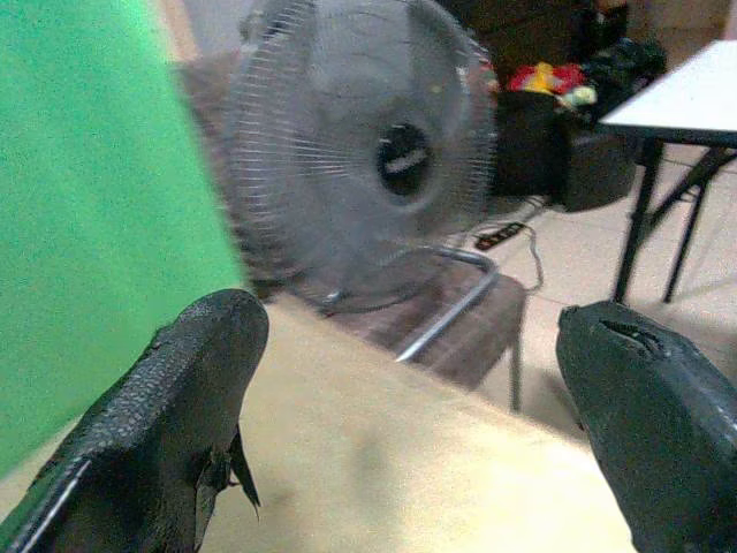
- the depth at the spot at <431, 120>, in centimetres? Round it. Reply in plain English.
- From where the picture was taken, the spot at <431, 120> is about 63 centimetres away.
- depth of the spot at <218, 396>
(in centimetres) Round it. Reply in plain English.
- The range from the camera to the spot at <218, 396> is 8 centimetres.
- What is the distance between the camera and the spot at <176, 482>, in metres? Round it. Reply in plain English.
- From the lens, the spot at <176, 482> is about 0.07 metres away.
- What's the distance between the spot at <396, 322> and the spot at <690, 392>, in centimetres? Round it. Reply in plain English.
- The 3D distance between the spot at <396, 322> and the spot at <690, 392> comes to 74 centimetres.
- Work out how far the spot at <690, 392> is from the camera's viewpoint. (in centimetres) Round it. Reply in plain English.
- From the viewpoint of this photo, the spot at <690, 392> is 7 centimetres away.
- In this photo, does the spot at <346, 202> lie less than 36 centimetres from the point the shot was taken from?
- no
